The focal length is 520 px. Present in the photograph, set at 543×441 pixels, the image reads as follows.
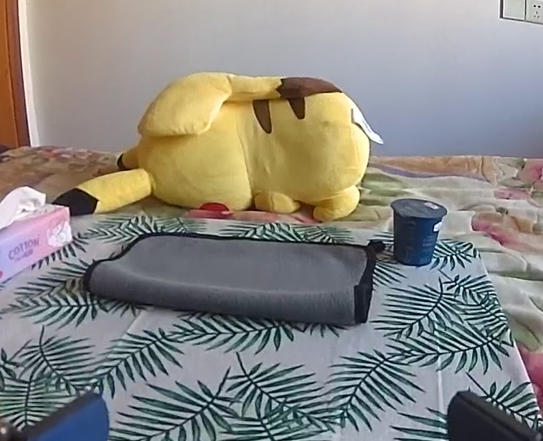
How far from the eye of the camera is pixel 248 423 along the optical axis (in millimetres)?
331

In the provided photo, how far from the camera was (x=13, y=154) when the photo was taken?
41.23 inches

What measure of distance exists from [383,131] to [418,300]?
1278 mm

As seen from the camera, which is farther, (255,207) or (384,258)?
(255,207)

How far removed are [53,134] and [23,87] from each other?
0.237 meters

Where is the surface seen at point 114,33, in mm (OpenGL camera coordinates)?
(-578, 705, -1772)

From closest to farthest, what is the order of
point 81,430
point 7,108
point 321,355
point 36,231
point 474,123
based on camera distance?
point 81,430, point 321,355, point 36,231, point 474,123, point 7,108

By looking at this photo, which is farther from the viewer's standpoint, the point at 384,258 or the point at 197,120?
the point at 197,120

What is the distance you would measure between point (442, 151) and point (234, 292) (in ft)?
4.520

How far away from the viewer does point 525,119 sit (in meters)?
1.564

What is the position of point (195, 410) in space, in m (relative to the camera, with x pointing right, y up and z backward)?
(-0.055, -0.134, -0.345)

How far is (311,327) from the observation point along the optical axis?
0.452 m

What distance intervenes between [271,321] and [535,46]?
1.495m

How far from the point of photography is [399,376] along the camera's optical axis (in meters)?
0.382

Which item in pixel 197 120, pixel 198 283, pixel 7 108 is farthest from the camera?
pixel 7 108

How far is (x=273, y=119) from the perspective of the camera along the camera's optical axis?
776mm

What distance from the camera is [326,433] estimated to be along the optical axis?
0.320 m

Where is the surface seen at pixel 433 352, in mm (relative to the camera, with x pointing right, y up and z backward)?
(138, -110, -412)

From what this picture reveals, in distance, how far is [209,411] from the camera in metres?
0.345

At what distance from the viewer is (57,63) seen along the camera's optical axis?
185.9cm

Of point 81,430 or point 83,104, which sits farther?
point 83,104

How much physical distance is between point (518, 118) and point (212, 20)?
1086 millimetres

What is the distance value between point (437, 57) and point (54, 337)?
4.929ft
